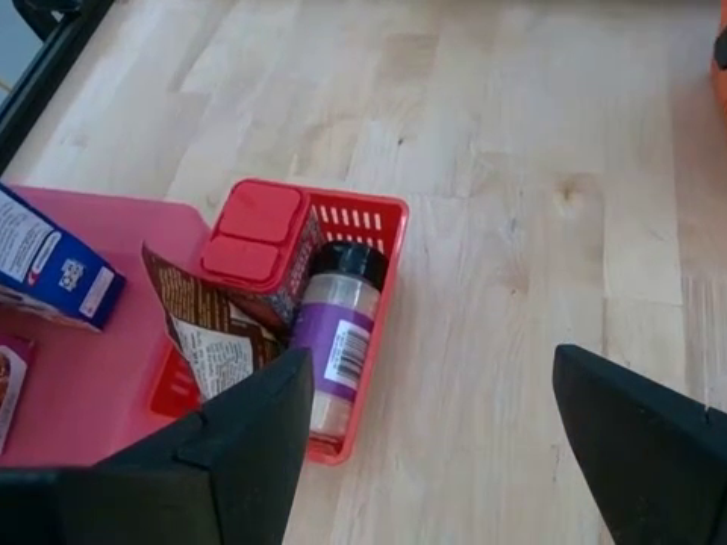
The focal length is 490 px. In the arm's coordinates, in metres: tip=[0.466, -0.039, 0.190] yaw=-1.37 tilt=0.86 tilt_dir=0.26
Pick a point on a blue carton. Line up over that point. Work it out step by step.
Blue carton: at (12, 249)
Going straight down, the gripper lands at: (429, 476)
Gap right in the picture ≈ -0.219 m
Gap up in the picture ≈ 0.106 m
Picture right, in the arm's axes = (cos(yaw), sin(yaw)) = (cos(-1.37), sin(-1.37)) = (0.199, -0.980)
Picture up, in the arm's axes = (-sin(yaw), cos(yaw)) = (0.980, 0.199)
Move = gap right × picture right + gap up × picture up = -0.219 × (0.199, -0.980) + 0.106 × (0.980, 0.199) = (0.060, 0.236) m
Goal = tip + move = (0.466, -0.039) + (0.060, 0.236) = (0.526, 0.197) m
Distance to move = √(0.060² + 0.236²) = 0.244 m
Lined up already (within 0.02 m)? 0.244 ≥ 0.02, so no
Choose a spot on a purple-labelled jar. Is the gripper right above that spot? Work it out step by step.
Purple-labelled jar: at (333, 327)
Going straight down, the gripper lands at: (429, 476)
Gap right in the picture ≈ -0.049 m
Gap up in the picture ≈ 0.071 m
Picture right, in the arm's axes = (cos(yaw), sin(yaw)) = (cos(-1.37), sin(-1.37)) = (0.199, -0.980)
Picture up, in the arm's axes = (-sin(yaw), cos(yaw)) = (0.980, 0.199)
Move = gap right × picture right + gap up × picture up = -0.049 × (0.199, -0.980) + 0.071 × (0.980, 0.199) = (0.060, 0.062) m
Goal = tip + move = (0.466, -0.039) + (0.060, 0.062) = (0.526, 0.023) m
Distance to move = √(0.060² + 0.062²) = 0.086 m
Lined up (within 0.02 m)? 0.086 ≥ 0.02, so no
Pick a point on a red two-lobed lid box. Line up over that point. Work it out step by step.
Red two-lobed lid box: at (256, 239)
Going straight down, the gripper lands at: (429, 476)
Gap right in the picture ≈ -0.086 m
Gap up in the picture ≈ 0.106 m
Picture right, in the arm's axes = (cos(yaw), sin(yaw)) = (cos(-1.37), sin(-1.37)) = (0.199, -0.980)
Picture up, in the arm's axes = (-sin(yaw), cos(yaw)) = (0.980, 0.199)
Move = gap right × picture right + gap up × picture up = -0.086 × (0.199, -0.980) + 0.106 × (0.980, 0.199) = (0.087, 0.105) m
Goal = tip + move = (0.466, -0.039) + (0.087, 0.105) = (0.553, 0.066) m
Distance to move = √(0.087² + 0.105²) = 0.136 m
Lined up already (within 0.02 m)? 0.136 ≥ 0.02, so no
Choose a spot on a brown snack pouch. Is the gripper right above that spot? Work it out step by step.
Brown snack pouch: at (206, 336)
Going straight down, the gripper lands at: (429, 476)
Gap right in the picture ≈ -0.106 m
Gap up in the picture ≈ 0.055 m
Picture right, in the arm's axes = (cos(yaw), sin(yaw)) = (cos(-1.37), sin(-1.37)) = (0.199, -0.980)
Picture up, in the arm's axes = (-sin(yaw), cos(yaw)) = (0.980, 0.199)
Move = gap right × picture right + gap up × picture up = -0.106 × (0.199, -0.980) + 0.055 × (0.980, 0.199) = (0.033, 0.115) m
Goal = tip + move = (0.466, -0.039) + (0.033, 0.115) = (0.499, 0.076) m
Distance to move = √(0.033² + 0.115²) = 0.120 m
Lined up (within 0.02 m)? 0.120 ≥ 0.02, so no
